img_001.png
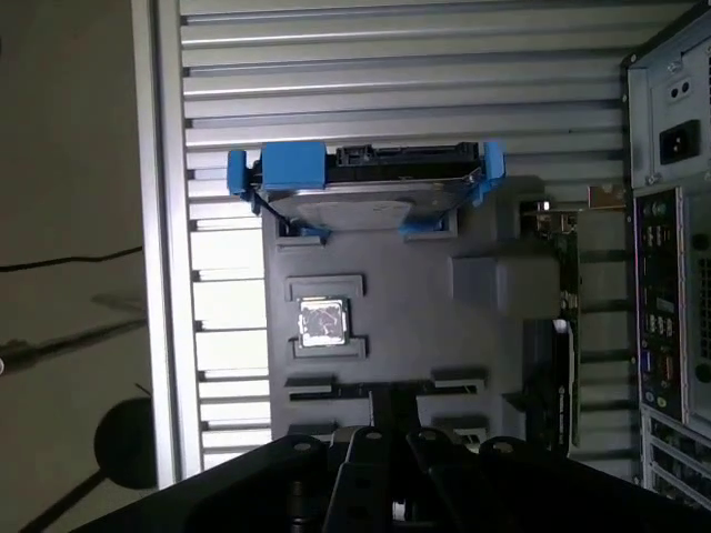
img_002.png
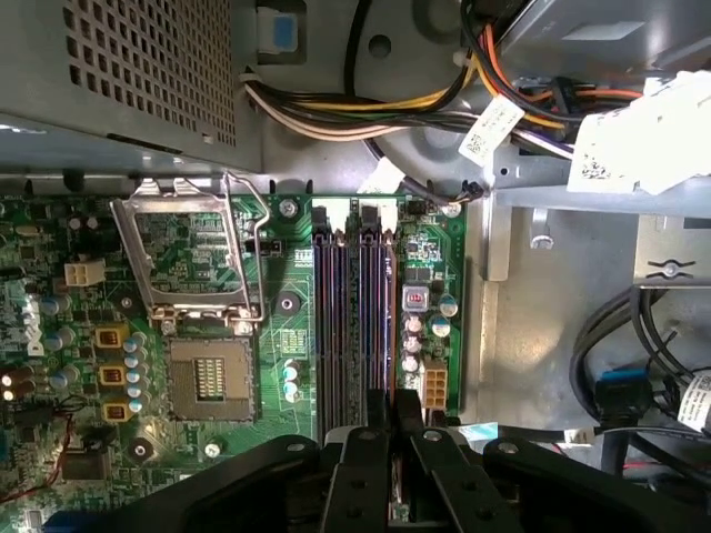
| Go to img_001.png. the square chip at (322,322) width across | 3.6 cm |
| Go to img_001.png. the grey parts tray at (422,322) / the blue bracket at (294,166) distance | 19.0 cm |
